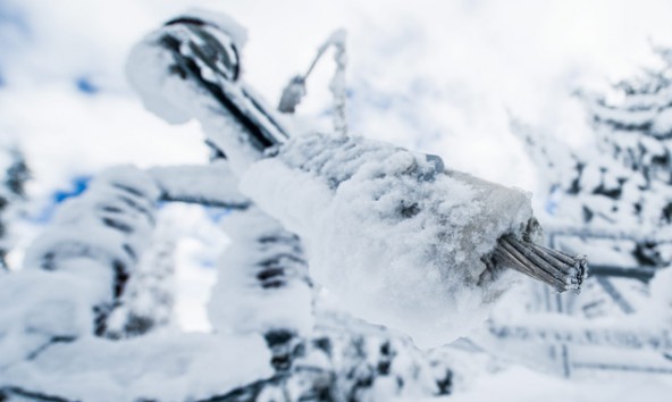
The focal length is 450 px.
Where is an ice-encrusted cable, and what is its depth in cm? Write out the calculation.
Pixel: (543, 264)
Opposite edges: (495, 248), (585, 278)
Span in pixels = √((585 - 495)² + (278 - 248)²) = 95 px
Real span ≈ 6.5 cm
Distance from the camera = focal length × real span / span in pixels = 450 × 6.5 / 95 = 30.8 cm
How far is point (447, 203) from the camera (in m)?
0.352
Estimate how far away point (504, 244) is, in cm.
33.6
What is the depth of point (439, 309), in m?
0.329
